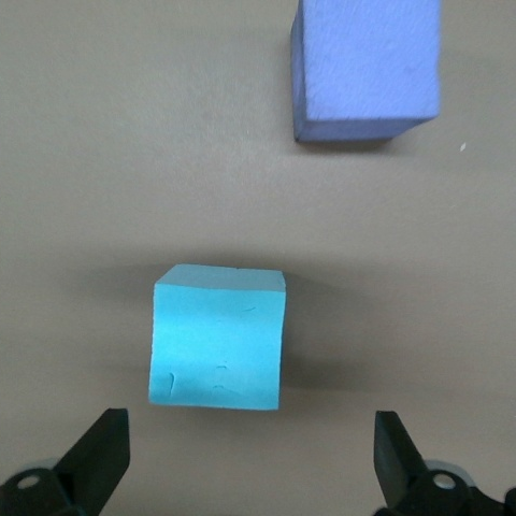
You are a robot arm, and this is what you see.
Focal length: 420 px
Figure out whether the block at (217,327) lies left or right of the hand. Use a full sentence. Relative to my fingers, the block at (217,327) is on my left.
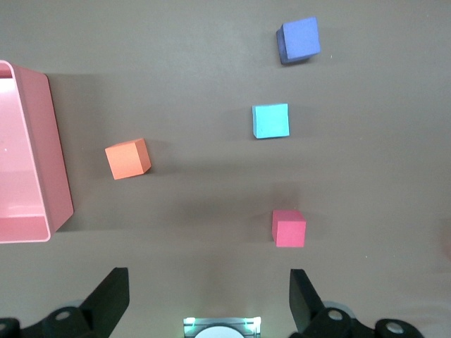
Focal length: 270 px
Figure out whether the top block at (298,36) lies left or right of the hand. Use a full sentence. Relative to my fingers, the top block at (298,36) is on my right.
